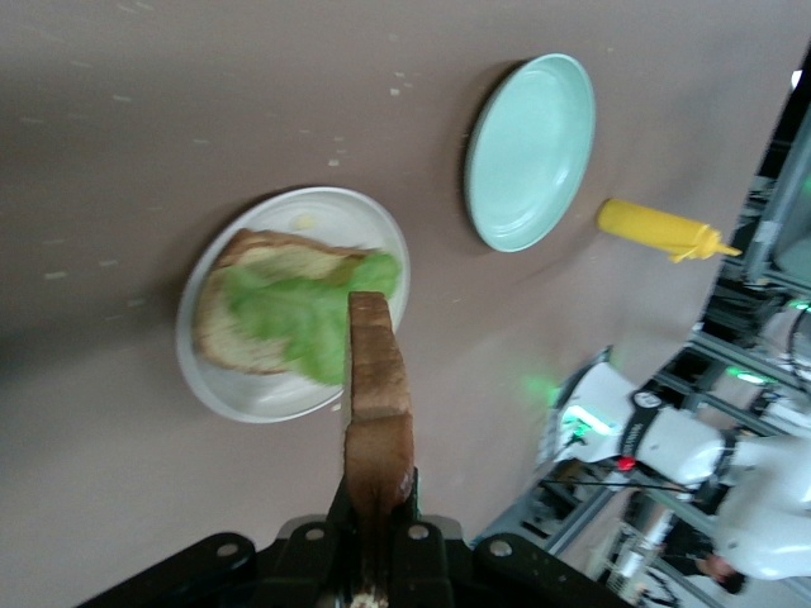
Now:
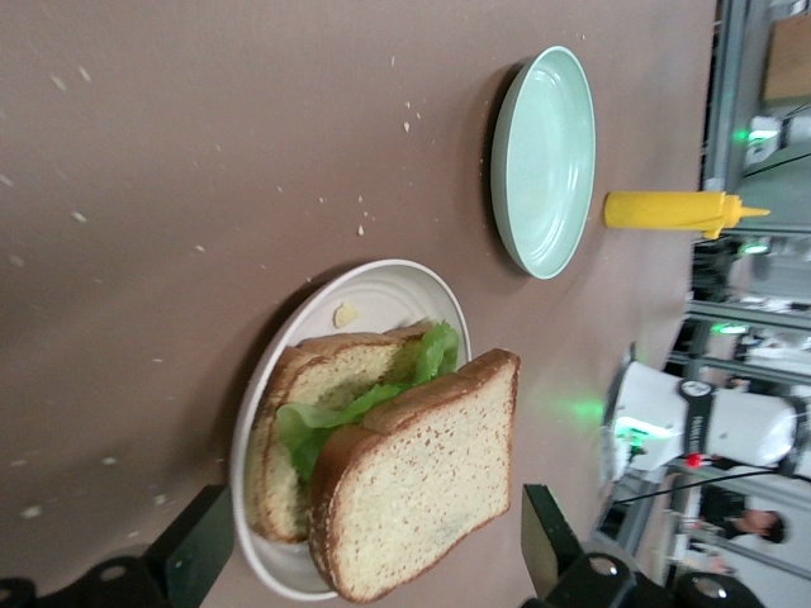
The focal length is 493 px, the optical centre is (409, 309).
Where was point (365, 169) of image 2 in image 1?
[347, 116]
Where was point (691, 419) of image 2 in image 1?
[632, 425]
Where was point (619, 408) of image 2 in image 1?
[574, 397]
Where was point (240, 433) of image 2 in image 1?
[194, 276]
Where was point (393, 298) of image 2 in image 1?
[348, 223]
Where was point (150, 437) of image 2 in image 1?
[135, 258]
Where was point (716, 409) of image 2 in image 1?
[656, 423]
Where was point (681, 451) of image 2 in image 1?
[616, 451]
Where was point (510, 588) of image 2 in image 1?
hidden
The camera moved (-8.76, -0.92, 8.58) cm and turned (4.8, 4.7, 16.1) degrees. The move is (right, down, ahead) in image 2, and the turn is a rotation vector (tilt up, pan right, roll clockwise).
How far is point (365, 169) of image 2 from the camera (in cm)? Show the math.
Match in image 1: (347, 116)
Lens distortion: small
With the camera's turn undone = (347, 116) rotated by (-4.8, -4.7, -16.1) degrees = (263, 189)
Shift in x = 263 − 365 = -102 px
Pixels from centre = 263 − 409 = -146 px
Depth = (focal length × move right − pixels from centre × move ahead) ÷ shift = (493 × (-8.76) − (-146) × 8.58) ÷ (-102) = (-4318.68 − (-1252.68)) ÷ (-102) = -3066 ÷ (-102) = 30.1 cm
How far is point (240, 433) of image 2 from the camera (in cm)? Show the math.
Match in image 1: (194, 276)
Lens distortion: small
With the camera's turn undone = (194, 276) rotated by (-4.8, -4.7, -16.1) degrees = (149, 386)
Shift in x = 149 − 240 = -91 px
Pixels from centre = 149 − 409 = -260 px
Depth = (focal length × move right − pixels from centre × move ahead) ÷ shift = (493 × (-8.76) − (-260) × 8.58) ÷ (-91) = (-4318.68 − (-2230.8)) ÷ (-91) = -2087.88 ÷ (-91) = 22.9 cm
